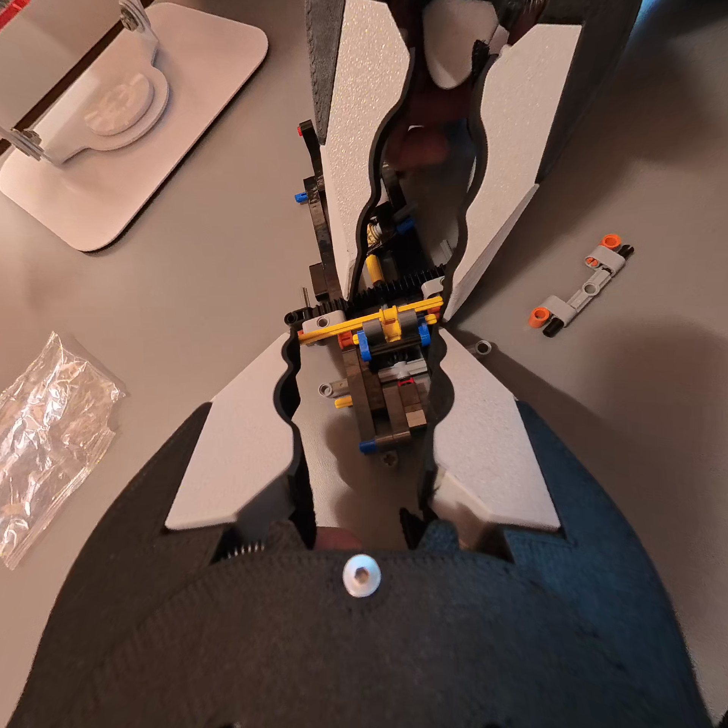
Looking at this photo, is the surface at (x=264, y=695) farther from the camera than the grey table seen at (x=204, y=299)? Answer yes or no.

no

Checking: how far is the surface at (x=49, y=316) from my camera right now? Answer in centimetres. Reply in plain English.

The z-distance from the camera to the surface at (x=49, y=316) is 21.8 centimetres.

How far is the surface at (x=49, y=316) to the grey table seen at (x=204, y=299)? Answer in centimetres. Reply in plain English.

A straight line from the surface at (x=49, y=316) to the grey table seen at (x=204, y=299) would be 12.4 centimetres long.

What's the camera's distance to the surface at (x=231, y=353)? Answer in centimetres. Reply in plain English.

The depth of the surface at (x=231, y=353) is 18.2 centimetres.

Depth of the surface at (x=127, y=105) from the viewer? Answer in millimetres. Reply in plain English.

The surface at (x=127, y=105) is at a depth of 241 millimetres.

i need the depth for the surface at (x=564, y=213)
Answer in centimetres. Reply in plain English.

Seen from the camera, the surface at (x=564, y=213) lies at a depth of 16.4 centimetres.

